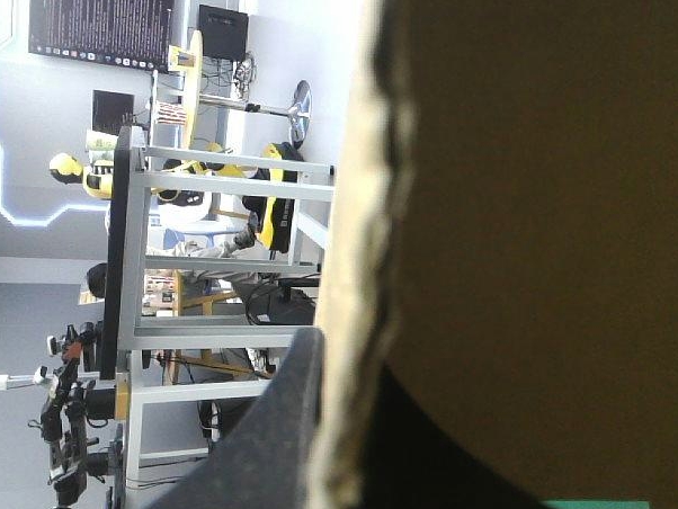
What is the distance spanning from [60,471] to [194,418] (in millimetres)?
1142

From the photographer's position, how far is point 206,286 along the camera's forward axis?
9.897ft

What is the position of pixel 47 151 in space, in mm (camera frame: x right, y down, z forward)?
(-2397, -851, 4533)

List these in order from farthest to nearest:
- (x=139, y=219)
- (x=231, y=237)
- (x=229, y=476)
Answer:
(x=231, y=237), (x=139, y=219), (x=229, y=476)

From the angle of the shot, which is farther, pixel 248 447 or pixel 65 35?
pixel 65 35

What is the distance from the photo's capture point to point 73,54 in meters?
4.417

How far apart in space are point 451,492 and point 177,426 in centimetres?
334.5

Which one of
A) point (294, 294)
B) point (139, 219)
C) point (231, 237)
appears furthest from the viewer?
point (231, 237)

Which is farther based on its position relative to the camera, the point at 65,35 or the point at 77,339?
the point at 65,35

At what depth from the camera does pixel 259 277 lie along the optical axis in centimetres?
282.9

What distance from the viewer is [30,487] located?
2.988 m

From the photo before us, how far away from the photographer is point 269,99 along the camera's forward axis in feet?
12.627

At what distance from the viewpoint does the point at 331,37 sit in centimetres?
286.8

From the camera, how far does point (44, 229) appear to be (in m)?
4.673

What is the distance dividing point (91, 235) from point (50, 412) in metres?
3.222

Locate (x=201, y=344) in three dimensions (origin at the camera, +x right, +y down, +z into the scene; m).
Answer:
(-0.496, 0.321, 2.018)

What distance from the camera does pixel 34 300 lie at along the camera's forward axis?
14.327 ft

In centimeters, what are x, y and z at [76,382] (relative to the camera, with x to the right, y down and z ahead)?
(-91.5, 44.4, 196.5)

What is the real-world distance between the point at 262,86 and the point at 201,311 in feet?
6.306

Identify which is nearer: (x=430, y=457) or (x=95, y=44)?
(x=430, y=457)

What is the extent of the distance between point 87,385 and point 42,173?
3.209 meters

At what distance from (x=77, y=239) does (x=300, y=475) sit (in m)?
5.225

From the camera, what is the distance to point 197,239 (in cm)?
346.1
